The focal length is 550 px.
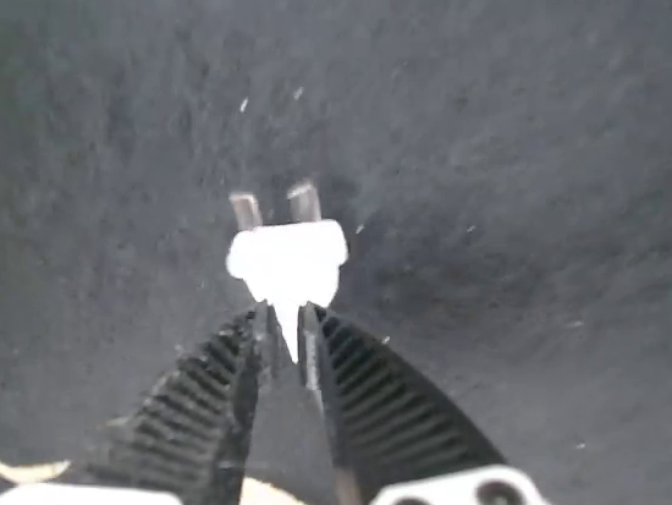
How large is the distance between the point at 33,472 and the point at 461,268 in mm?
148

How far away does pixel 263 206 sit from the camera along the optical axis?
0.123m

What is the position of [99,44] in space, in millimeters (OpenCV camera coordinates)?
(-46, -41, 107)

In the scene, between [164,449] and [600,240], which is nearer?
[164,449]

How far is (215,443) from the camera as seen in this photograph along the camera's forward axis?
0.287ft

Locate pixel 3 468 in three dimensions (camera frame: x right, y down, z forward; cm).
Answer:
(-10.6, 6.9, 17.5)

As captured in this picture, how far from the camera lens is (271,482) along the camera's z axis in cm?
17.3

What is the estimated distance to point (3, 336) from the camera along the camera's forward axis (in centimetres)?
14.7

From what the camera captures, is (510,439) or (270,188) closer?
(270,188)

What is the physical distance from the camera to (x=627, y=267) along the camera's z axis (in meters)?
0.127

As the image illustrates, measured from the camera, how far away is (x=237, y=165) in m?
0.119

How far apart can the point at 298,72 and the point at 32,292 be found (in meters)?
0.088

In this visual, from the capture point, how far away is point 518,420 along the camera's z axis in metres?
0.153

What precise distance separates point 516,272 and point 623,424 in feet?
0.196

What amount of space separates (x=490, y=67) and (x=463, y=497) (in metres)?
0.075

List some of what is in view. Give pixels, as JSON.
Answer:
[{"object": "white two-prong plug", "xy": [287, 254]}]

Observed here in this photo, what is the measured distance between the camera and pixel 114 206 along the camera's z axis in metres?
0.126

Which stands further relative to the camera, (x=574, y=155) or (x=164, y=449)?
(x=574, y=155)
